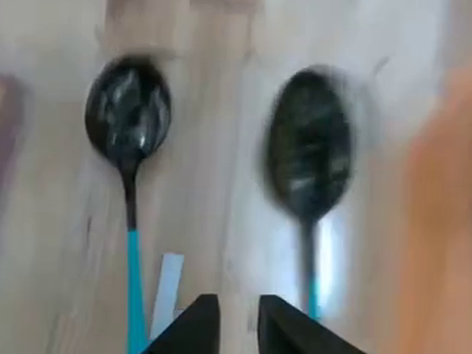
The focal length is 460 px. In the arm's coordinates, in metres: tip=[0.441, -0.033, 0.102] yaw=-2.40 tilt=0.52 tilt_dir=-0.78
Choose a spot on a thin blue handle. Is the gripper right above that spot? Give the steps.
Thin blue handle: at (136, 330)
Spot straight below the gripper: (225, 310)
Error right in the picture ~ -0.042 m
Error up in the picture ~ -0.009 m
Picture right, in the arm's axes = (cos(yaw), sin(yaw)) = (cos(-2.40), sin(-2.40)) = (-0.737, -0.675)
Picture up, in the arm's axes = (-sin(yaw), cos(yaw)) = (0.675, -0.737)
Move = error right * picture right + error up * picture up = -0.042 * (-0.737, -0.675) + (-0.009) * (0.675, -0.737) = (0.025, 0.035) m
Target = tip + move = (0.441, -0.033) + (0.025, 0.035) = (0.466, 0.002) m
Distance to move = sqrt(0.025**2 + 0.035**2) = 0.043 m
Lined up (within 0.02 m)? 0.043 >= 0.02, so no
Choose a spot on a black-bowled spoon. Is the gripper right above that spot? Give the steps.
Black-bowled spoon: at (311, 130)
Spot straight below the gripper: (225, 310)
Error right in the picture ~ 0.038 m
Error up in the picture ~ 0.080 m
Picture right, in the arm's axes = (cos(yaw), sin(yaw)) = (cos(-2.40), sin(-2.40)) = (-0.737, -0.675)
Picture up, in the arm's axes = (-sin(yaw), cos(yaw)) = (0.675, -0.737)
Move = error right * picture right + error up * picture up = 0.038 * (-0.737, -0.675) + 0.080 * (0.675, -0.737) = (0.026, -0.085) m
Target = tip + move = (0.441, -0.033) + (0.026, -0.085) = (0.467, -0.118) m
Distance to move = sqrt(0.026**2 + (-0.085)**2) = 0.089 m
Lined up (within 0.02 m)? 0.089 >= 0.02, so no
